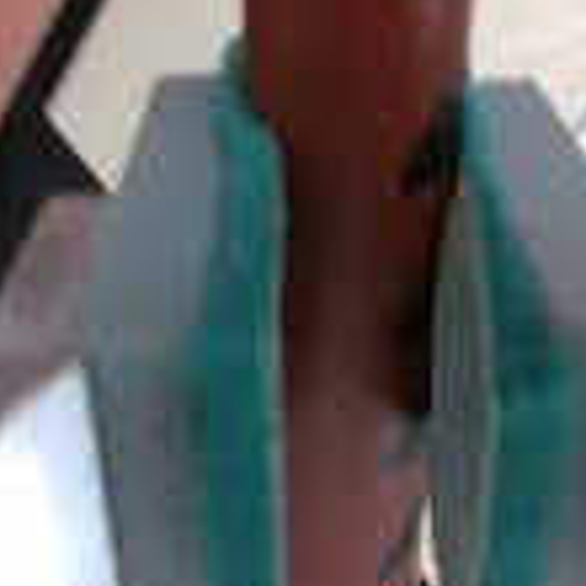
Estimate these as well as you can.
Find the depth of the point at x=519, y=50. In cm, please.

22.2 cm.

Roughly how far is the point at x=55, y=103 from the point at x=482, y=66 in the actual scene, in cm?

14.4 cm.

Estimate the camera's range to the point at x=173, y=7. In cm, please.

21.4 cm.

